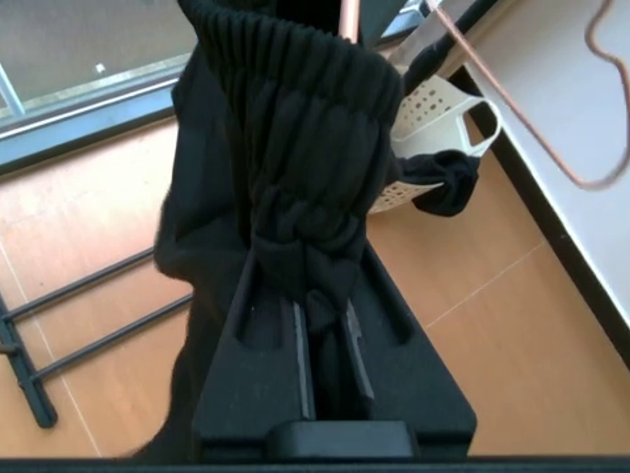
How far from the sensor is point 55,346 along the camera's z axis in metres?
0.987

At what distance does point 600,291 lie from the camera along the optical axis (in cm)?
164.7

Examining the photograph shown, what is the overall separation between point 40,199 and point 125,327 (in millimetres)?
411

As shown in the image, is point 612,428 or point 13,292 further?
point 612,428

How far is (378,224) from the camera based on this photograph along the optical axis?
148.3cm

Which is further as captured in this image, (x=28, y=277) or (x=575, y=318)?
(x=575, y=318)

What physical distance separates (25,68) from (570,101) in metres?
1.643

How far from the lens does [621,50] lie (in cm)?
136.3

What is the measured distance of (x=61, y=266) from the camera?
3.409 feet

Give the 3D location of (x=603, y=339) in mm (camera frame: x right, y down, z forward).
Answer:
(1086, 391, 1705)

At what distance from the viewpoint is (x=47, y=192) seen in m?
1.076

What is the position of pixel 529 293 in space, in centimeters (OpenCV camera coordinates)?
(79.0, 21.1, 164.9)

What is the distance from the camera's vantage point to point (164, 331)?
1100 millimetres

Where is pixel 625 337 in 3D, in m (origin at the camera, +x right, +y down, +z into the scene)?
(1.120, 0.365, 1.638)

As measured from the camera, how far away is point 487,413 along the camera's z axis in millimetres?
1421

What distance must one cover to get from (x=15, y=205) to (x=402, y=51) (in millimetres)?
1286

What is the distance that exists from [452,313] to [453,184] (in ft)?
1.599

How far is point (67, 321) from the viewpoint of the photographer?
1.012m

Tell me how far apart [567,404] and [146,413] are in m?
1.403

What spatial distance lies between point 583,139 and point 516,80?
12.42 inches

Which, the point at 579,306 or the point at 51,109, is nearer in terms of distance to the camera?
the point at 51,109
